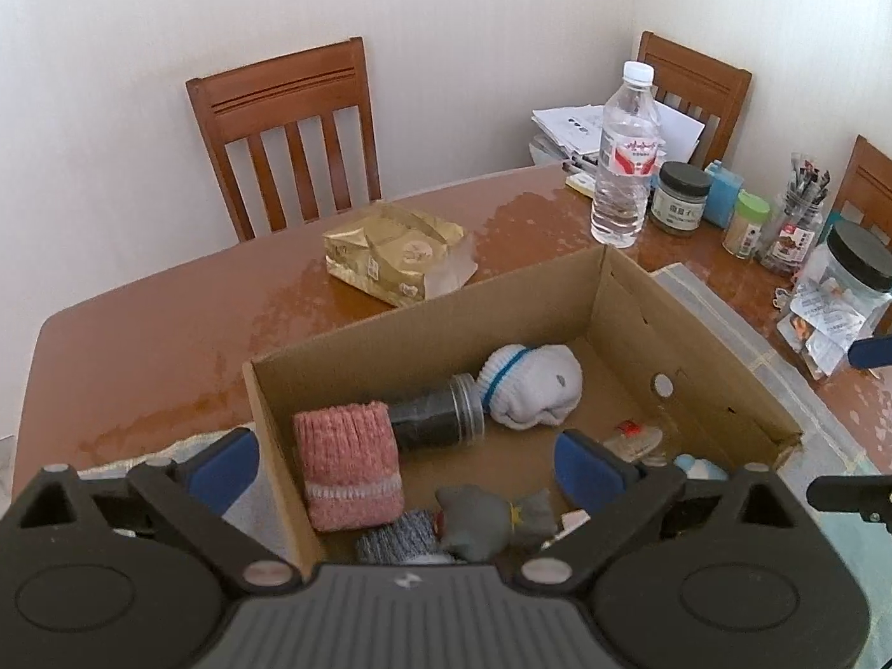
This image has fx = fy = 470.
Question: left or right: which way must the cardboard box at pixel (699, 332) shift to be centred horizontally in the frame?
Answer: left

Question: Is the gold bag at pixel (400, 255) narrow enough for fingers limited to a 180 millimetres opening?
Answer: Yes

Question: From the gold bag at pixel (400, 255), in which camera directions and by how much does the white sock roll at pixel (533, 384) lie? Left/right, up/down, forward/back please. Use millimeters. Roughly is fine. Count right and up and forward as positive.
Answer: 96, -106, -106

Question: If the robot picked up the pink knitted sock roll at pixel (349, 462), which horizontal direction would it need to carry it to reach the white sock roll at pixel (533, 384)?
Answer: right

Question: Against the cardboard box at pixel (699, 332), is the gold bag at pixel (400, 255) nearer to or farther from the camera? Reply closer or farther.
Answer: farther

